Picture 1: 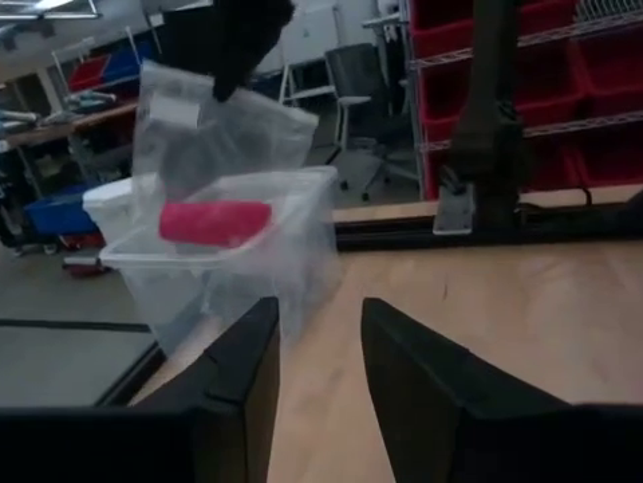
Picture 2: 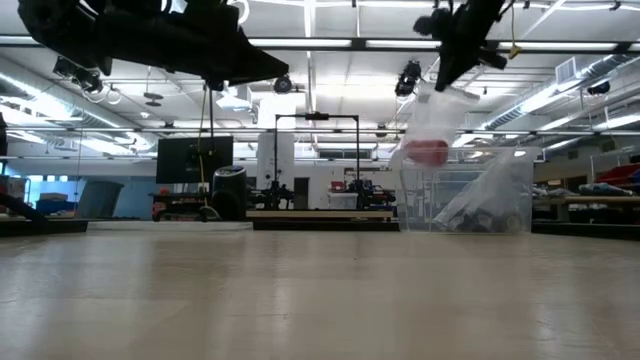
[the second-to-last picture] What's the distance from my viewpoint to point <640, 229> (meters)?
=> Approximately 0.531 m
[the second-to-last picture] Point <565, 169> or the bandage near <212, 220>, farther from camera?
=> Point <565, 169>
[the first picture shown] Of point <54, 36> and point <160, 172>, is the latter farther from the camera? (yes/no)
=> No
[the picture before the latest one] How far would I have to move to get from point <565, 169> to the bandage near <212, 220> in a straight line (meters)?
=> Approximately 1.779 m
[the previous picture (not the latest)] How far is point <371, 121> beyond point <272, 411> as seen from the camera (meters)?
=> Approximately 3.067 m
